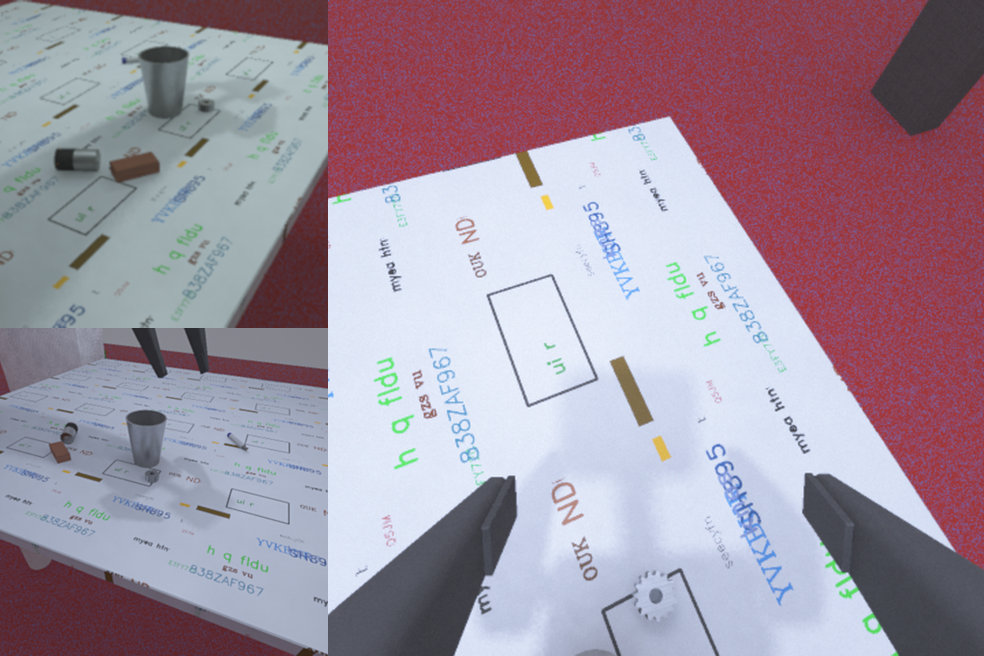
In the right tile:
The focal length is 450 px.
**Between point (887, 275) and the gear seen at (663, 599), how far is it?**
Roughly 3.9 feet in a straight line.

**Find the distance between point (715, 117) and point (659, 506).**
4.5 feet

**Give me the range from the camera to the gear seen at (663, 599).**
Estimated at 1.0 feet.

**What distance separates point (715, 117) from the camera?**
The depth is 4.8 feet.

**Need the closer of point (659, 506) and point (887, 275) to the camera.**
point (659, 506)

